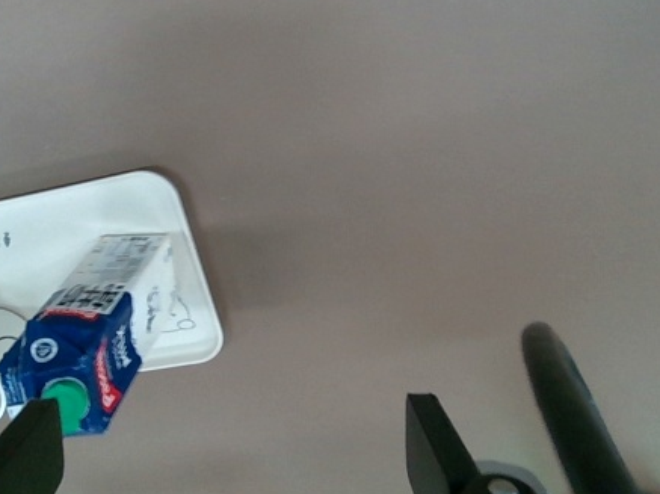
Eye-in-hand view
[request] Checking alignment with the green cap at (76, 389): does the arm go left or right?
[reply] left
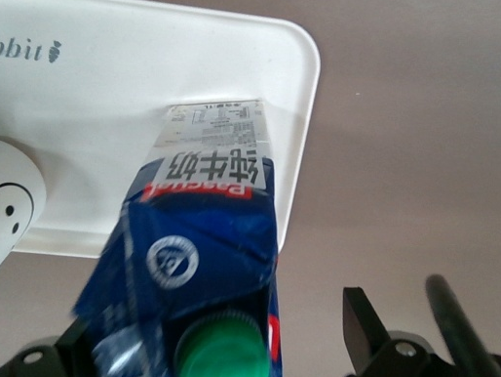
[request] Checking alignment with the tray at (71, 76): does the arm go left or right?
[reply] left
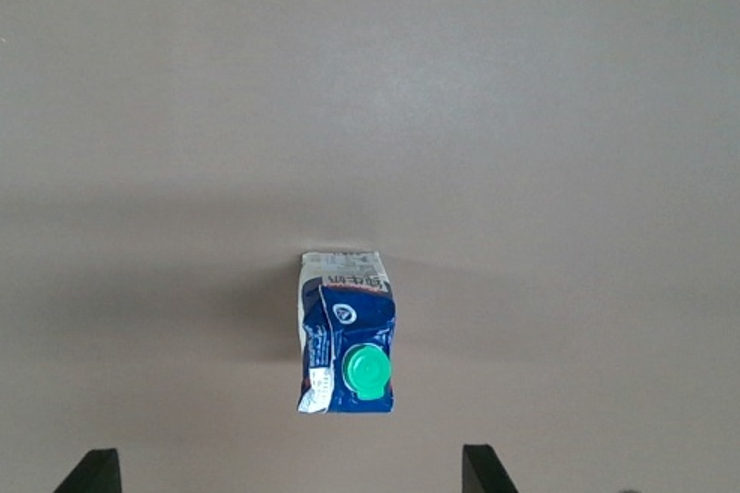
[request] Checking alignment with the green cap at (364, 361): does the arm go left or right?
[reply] right
